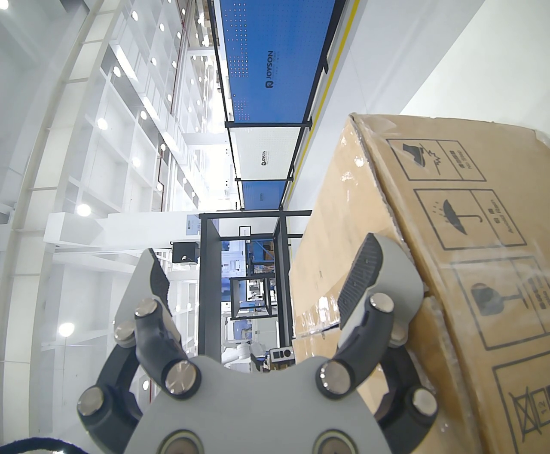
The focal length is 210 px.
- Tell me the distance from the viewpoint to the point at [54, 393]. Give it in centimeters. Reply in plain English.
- The depth of the point at [54, 393] is 252.7 centimeters.
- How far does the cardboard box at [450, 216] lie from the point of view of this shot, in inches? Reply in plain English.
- The z-distance from the camera to the cardboard box at [450, 216] is 3.4 inches.
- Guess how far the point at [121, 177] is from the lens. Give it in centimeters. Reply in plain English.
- In this image, the depth of the point at [121, 177] is roughly 403.7 centimeters.
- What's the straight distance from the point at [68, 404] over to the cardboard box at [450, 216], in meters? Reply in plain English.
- A straight line from the point at [68, 404] to the cardboard box at [450, 216] would be 4.654 meters long.
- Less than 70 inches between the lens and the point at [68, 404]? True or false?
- false
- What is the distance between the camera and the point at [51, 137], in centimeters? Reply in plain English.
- The point at [51, 137] appears at a camera distance of 269.2 centimeters.
